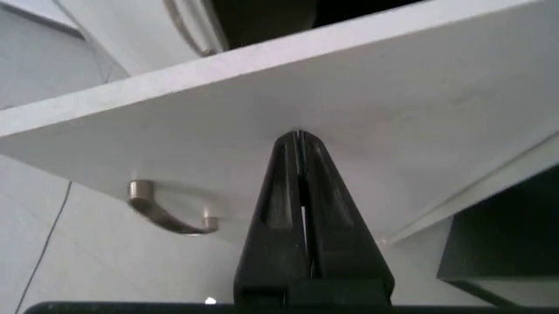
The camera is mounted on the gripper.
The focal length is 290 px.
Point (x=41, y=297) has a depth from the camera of 96.2 centimeters.
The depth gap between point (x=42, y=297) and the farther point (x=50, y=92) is 23.1 centimeters.
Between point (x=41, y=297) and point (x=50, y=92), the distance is 79.9 centimeters.
